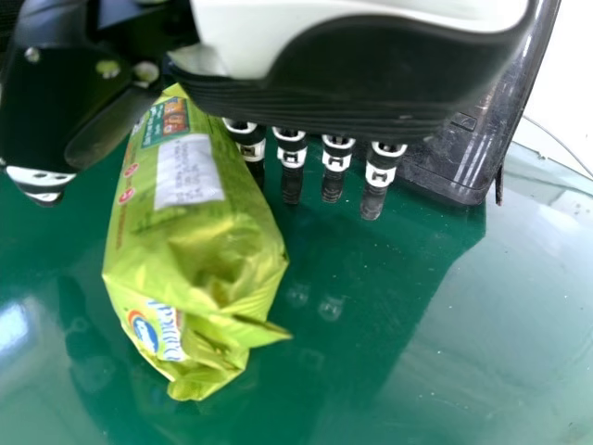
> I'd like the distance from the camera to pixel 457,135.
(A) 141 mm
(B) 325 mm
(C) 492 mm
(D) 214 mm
D
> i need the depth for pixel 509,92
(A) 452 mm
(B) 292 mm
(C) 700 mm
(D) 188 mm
D
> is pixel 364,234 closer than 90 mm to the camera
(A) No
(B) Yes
A
